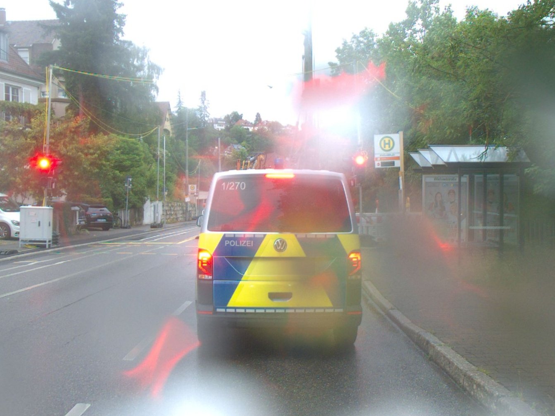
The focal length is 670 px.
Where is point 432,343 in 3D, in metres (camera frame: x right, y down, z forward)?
(1.72, 1.44, 7.48)

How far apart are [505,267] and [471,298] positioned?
2.37 m

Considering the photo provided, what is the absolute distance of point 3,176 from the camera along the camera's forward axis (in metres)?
31.7

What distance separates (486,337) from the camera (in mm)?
7389

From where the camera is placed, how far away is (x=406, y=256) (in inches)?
731

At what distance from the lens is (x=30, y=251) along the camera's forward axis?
2079 cm

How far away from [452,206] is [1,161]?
19796mm

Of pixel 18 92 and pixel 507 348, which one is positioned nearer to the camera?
pixel 507 348

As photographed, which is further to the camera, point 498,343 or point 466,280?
point 466,280

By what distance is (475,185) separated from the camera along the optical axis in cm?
1897

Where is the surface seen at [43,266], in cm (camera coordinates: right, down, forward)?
(-576, 138, 1635)

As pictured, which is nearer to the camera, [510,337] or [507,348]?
[507,348]

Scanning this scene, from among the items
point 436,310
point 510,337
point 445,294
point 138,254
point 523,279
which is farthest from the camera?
point 138,254

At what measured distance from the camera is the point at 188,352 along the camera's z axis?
22.7 feet

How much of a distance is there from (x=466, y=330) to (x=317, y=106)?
51020 mm

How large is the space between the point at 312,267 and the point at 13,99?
3660 cm

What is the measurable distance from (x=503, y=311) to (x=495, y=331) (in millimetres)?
1704

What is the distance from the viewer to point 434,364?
284 inches

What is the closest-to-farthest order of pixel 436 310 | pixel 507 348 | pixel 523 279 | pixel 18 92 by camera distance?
pixel 507 348 → pixel 436 310 → pixel 523 279 → pixel 18 92

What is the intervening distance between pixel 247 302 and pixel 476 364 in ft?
7.63

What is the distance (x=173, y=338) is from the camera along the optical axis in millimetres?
7941

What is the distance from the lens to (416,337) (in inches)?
323

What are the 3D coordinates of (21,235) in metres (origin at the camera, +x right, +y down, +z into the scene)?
(-8.61, 0.89, 22.30)
